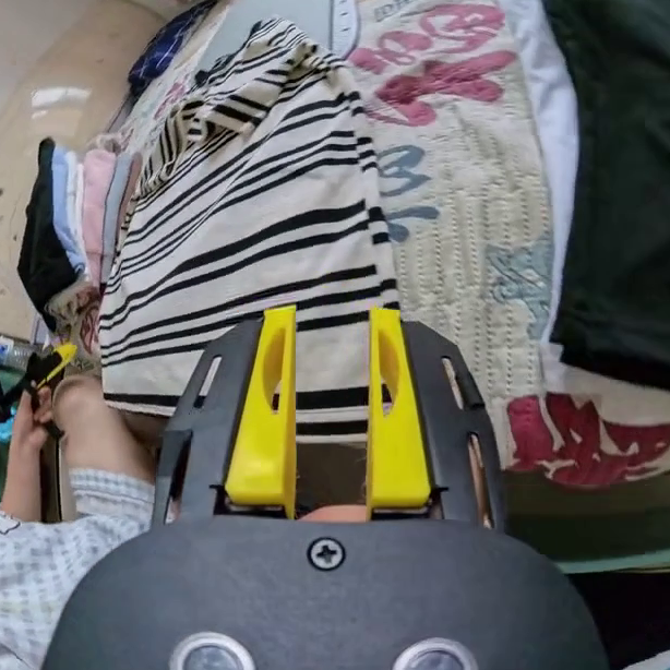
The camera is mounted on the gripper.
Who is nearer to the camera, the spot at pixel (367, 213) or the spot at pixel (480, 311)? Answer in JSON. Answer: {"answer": "spot at pixel (480, 311)"}
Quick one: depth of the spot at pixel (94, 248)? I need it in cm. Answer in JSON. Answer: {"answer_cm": 52.5}
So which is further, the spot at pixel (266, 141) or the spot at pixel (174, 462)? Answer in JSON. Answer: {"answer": "spot at pixel (266, 141)"}
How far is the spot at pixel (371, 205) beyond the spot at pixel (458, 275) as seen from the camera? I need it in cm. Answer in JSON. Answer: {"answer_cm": 3.6}
